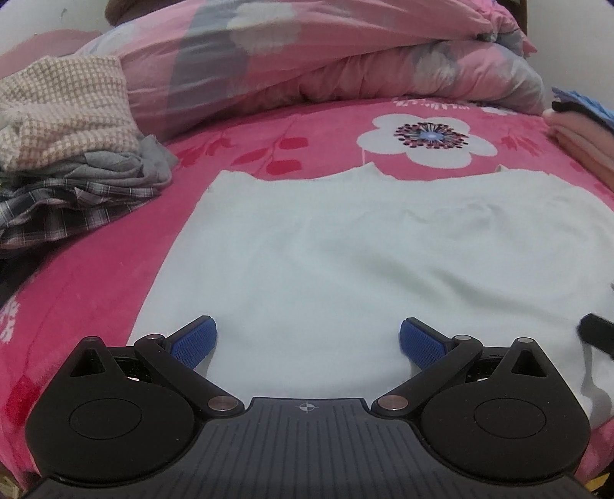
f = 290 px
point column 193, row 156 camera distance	0.426 metres.
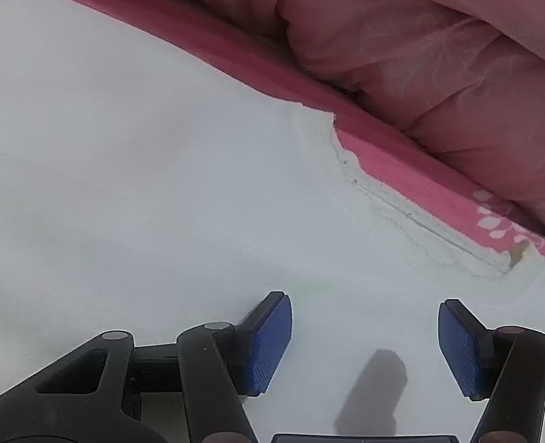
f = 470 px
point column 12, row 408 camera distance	0.070 metres.
